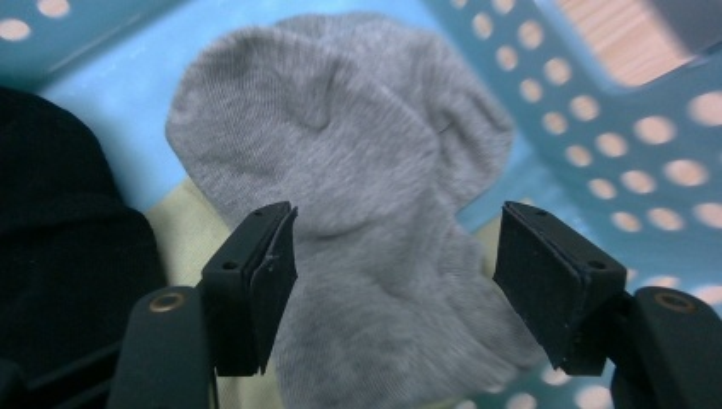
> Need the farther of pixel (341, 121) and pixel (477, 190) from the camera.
pixel (477, 190)
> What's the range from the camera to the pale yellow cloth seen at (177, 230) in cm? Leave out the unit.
13.8
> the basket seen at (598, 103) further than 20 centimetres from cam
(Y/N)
N
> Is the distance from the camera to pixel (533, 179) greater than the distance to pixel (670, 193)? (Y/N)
Y
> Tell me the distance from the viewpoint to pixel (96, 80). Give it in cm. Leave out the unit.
14.3
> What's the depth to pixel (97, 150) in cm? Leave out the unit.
13.0
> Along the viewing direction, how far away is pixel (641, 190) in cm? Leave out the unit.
12.2
